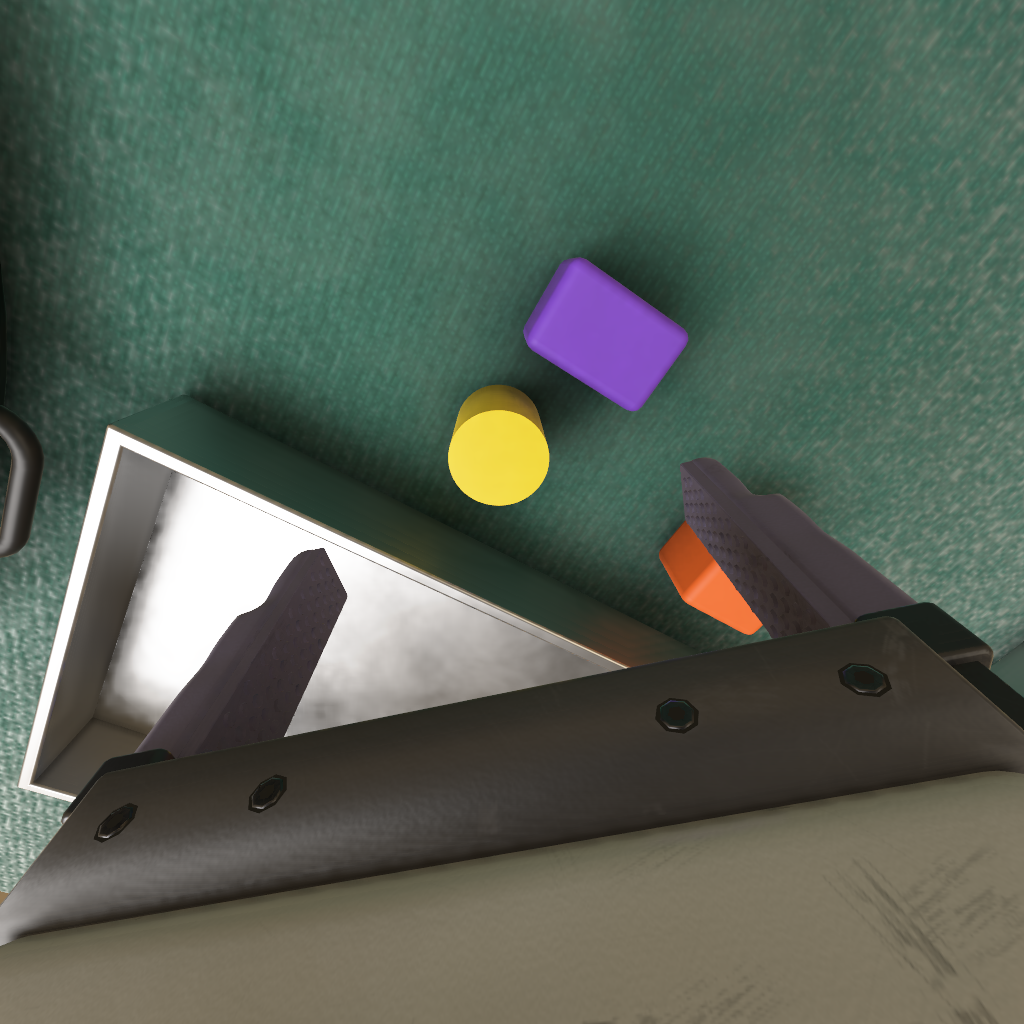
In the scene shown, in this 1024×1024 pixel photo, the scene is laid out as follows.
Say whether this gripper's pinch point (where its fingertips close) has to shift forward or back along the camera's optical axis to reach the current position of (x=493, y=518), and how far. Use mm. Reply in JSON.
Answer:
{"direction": "forward", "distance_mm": 129}

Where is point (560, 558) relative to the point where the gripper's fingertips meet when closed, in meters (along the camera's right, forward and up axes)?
(0.032, 0.142, -0.021)

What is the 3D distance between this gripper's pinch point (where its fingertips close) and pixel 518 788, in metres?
0.10

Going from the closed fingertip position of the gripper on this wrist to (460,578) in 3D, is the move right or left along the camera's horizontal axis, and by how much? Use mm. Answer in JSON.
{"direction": "left", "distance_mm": 23}

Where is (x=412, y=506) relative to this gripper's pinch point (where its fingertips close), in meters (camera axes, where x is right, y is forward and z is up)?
(-0.054, 0.124, 0.010)

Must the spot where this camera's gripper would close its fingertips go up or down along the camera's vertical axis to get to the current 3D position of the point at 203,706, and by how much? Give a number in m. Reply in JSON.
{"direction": "down", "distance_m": 0.032}

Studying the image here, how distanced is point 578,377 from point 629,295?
0.04m

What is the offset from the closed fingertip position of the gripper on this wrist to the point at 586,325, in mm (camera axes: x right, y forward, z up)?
(33, 46, 82)

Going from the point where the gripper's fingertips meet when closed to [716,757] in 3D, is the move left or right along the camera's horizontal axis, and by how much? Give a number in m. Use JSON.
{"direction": "right", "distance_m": 0.024}

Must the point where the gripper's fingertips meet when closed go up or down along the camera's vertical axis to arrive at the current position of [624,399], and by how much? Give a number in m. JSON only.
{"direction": "up", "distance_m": 0.056}

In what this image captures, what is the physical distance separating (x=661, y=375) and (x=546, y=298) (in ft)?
0.19

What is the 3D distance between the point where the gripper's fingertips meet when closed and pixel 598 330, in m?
0.10

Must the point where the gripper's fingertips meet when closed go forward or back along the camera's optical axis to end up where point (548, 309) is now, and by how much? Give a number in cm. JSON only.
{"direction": "forward", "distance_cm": 4.4}

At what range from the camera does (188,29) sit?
0.606ft

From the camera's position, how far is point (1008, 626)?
0.33 meters

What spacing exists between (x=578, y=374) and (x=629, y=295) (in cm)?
3.6

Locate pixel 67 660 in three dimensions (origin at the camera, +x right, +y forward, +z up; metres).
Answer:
(-0.230, 0.252, -0.077)

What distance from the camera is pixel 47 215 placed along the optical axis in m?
0.21

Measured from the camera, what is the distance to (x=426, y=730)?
63mm

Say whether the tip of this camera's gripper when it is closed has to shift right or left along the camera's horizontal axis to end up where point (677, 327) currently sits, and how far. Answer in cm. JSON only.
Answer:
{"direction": "right", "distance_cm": 7.1}
